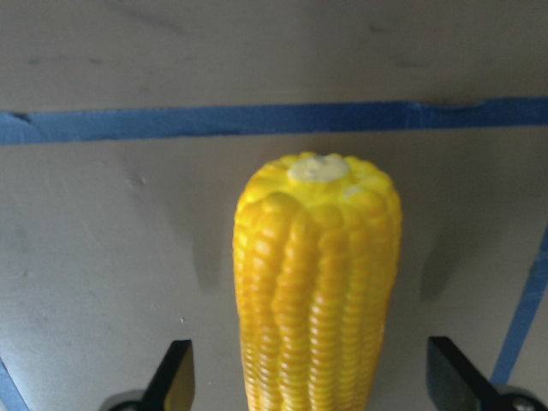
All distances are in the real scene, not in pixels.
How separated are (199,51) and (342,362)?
100 millimetres

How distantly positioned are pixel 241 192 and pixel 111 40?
0.061m

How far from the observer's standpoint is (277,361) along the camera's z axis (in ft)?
0.386

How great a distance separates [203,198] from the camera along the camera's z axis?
0.460 feet

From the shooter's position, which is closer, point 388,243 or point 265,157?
point 388,243

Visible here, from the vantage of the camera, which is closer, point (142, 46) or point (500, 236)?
point (142, 46)

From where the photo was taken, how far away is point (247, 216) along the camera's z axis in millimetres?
108

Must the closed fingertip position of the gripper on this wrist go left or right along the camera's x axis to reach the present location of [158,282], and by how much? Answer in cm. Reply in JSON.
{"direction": "left", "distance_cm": 5.9}

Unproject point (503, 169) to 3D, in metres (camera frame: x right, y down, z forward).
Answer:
(0.079, -0.013, 0.139)

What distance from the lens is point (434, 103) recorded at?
4.96 inches

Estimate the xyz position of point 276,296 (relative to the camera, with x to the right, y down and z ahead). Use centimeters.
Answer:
(0.0, 2.4, 10.5)

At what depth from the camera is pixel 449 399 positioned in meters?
0.128

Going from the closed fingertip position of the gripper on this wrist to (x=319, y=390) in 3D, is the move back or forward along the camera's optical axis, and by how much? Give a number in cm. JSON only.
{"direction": "back", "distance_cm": 4.1}

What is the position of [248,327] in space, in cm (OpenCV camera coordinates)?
(-0.9, 3.7, 11.8)

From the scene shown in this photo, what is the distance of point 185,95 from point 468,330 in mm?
157

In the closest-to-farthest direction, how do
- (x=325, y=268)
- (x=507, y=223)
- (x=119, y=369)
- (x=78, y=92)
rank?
(x=325, y=268), (x=78, y=92), (x=507, y=223), (x=119, y=369)

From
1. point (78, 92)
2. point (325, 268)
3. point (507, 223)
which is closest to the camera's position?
point (325, 268)

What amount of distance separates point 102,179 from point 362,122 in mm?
89

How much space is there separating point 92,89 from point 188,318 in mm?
98

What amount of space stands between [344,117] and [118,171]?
7.7 centimetres

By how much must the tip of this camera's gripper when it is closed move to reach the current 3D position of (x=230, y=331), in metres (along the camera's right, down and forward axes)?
(-0.032, -0.003, 0.013)

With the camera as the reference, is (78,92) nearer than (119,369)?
Yes

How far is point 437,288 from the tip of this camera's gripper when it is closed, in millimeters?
60

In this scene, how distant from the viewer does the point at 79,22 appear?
0.111m

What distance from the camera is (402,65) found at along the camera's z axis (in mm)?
120

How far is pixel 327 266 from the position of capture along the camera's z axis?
9.9 cm

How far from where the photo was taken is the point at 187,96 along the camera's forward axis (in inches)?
4.81
